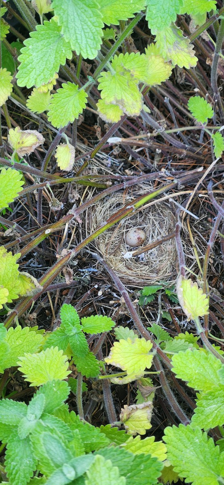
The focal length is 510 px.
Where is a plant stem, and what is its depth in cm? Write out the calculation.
Pixel: (79, 395)
Opposite edges: (79, 372), (81, 419)
Apparent span = √((81 - 79)² + (419 - 372)²) = 47 px
Actual span ≈ 4.2 cm
Depth = focal length · actual span / apparent span = 510 · 4.2 / 47 = 45.6 cm
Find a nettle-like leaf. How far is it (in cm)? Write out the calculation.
Pixel: (43, 55)
Opposite edges: (26, 85), (58, 26)
Apparent span = √((58 - 26)² + (85 - 26)²) = 67 px
Actual span ≈ 5.7 cm
Depth = focal length · actual span / apparent span = 510 · 5.7 / 67 = 43.4 cm
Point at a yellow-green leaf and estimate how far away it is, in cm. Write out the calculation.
Pixel: (44, 366)
Opposite edges: (19, 369), (68, 363)
Apparent span = √((68 - 19)² + (369 - 363)²) = 49 px
Actual span ≈ 4.1 cm
Depth = focal length · actual span / apparent span = 510 · 4.1 / 49 = 42.7 cm
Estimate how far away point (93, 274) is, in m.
0.59
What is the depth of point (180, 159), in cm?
62.5
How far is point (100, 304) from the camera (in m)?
0.58
